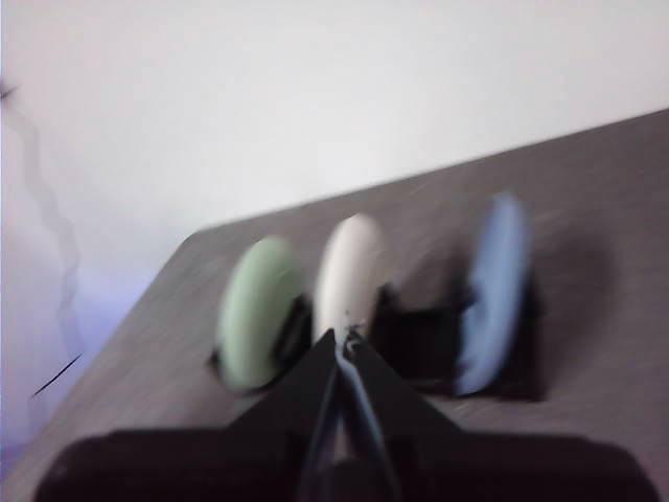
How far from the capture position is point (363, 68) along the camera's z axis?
735mm

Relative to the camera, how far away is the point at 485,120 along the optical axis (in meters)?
0.736

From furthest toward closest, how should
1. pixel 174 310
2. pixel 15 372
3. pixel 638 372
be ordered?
pixel 15 372 > pixel 174 310 > pixel 638 372

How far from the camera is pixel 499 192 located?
699 mm

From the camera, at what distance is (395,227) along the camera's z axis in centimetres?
76.6

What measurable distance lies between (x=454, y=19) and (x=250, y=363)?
527 mm

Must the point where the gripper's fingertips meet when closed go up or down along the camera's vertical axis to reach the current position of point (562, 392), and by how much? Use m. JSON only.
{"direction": "down", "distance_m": 0.109}

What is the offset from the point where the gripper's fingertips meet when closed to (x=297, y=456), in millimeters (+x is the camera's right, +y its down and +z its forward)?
(-6, 3, -67)

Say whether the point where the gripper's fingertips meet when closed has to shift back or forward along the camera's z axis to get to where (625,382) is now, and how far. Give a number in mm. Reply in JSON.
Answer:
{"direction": "forward", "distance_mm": 292}

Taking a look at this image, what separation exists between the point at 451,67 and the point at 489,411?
48.5 cm

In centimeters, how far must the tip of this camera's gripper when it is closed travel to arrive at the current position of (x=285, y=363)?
50.0

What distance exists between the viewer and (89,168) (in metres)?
1.067

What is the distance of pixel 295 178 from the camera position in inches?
36.46

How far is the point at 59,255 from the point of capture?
4.431ft

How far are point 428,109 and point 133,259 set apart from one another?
0.887 m

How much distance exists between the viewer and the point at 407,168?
838mm

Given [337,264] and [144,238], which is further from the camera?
[144,238]

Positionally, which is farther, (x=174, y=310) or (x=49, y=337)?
(x=49, y=337)

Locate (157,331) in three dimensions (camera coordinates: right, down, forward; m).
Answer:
(-0.355, 0.156, 0.905)

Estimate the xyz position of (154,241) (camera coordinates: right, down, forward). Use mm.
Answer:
(-469, -21, 1176)

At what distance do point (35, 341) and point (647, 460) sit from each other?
1.572 m

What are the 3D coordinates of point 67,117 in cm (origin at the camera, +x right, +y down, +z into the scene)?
(-56.9, -27.3, 97.8)

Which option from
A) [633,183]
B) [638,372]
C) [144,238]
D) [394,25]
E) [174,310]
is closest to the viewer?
[638,372]

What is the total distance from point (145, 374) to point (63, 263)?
29.52 inches

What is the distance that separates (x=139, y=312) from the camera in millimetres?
1001

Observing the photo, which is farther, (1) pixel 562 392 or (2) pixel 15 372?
(2) pixel 15 372

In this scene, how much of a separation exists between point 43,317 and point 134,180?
758mm
